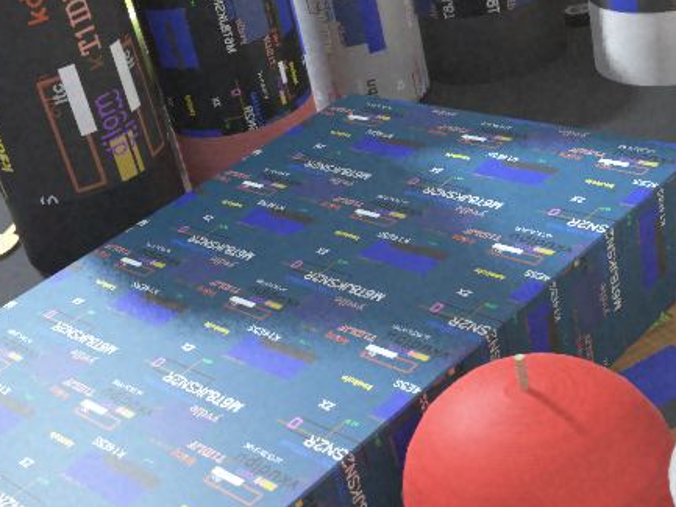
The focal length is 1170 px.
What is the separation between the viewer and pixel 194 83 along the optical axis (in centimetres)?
56.7

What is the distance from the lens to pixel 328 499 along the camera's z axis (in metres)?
0.322

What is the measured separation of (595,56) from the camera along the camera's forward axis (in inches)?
25.46

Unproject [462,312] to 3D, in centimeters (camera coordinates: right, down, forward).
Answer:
(4.0, 1.9, 37.3)

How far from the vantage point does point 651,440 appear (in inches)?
11.81

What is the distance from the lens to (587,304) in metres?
0.398

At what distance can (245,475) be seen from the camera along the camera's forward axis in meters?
0.326

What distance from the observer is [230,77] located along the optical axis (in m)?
0.563

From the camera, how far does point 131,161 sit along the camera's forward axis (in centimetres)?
55.7

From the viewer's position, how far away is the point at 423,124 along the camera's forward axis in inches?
19.95
